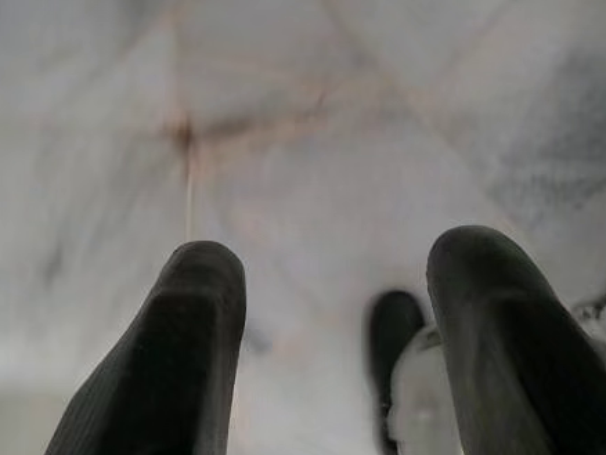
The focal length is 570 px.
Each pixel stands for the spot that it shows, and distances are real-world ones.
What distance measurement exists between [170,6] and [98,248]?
11.46 inches

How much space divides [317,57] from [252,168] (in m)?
0.145

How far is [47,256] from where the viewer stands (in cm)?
64.8

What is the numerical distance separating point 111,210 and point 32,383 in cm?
22.9

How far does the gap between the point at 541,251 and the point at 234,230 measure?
34.7cm

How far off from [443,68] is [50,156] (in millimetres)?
462

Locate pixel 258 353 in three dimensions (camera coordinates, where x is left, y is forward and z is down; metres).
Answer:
(0.053, 0.635, 0.145)

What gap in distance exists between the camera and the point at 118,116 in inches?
25.23

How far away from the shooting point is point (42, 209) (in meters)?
0.647

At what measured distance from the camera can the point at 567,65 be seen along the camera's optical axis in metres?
0.622

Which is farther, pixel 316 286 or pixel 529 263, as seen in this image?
pixel 316 286

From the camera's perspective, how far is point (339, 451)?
631 millimetres

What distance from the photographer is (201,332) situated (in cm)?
7.1

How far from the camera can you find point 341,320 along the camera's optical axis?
63.1 cm

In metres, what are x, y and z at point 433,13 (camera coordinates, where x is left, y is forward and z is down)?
(-0.145, 0.626, -0.240)

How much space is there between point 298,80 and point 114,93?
0.698 feet

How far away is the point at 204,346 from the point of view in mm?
69

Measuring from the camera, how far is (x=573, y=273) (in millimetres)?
623

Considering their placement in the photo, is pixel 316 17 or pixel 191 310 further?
pixel 316 17

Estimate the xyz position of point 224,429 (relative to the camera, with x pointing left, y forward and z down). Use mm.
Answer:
(12, 83, 31)

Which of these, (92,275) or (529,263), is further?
(92,275)
